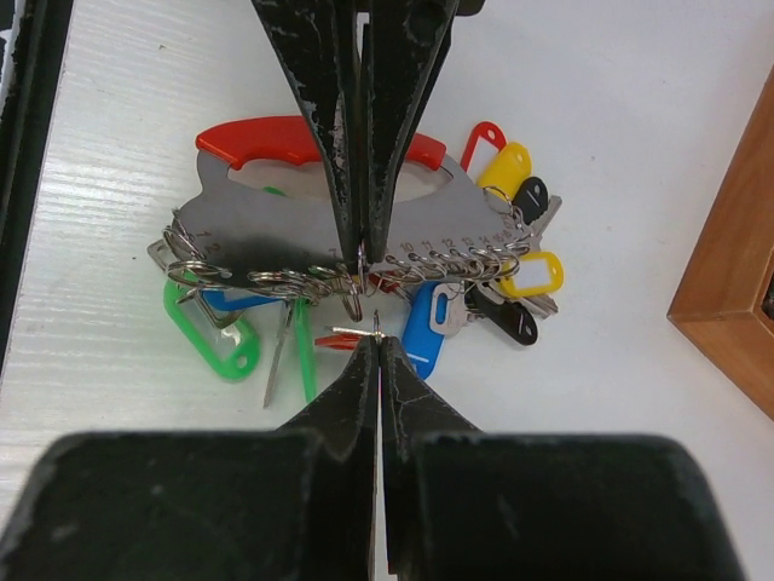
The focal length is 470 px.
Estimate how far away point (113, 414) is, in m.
0.173
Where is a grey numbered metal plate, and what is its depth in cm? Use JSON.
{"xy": [246, 230], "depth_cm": 15.4}
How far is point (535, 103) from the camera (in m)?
0.266
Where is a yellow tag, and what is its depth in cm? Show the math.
Pixel: (509, 170)
Opposite edges: (493, 160), (521, 181)
Size in the image = sqrt((521 - 493)**2 + (181 - 160)**2) = 35 px
Real size ~ 1.9 cm
Depth = focal length * real size / size in the image = 470 * 1.9 / 35 = 25.5 cm
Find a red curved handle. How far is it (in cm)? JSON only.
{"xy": [264, 138], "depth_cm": 19.2}
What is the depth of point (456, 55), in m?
0.249
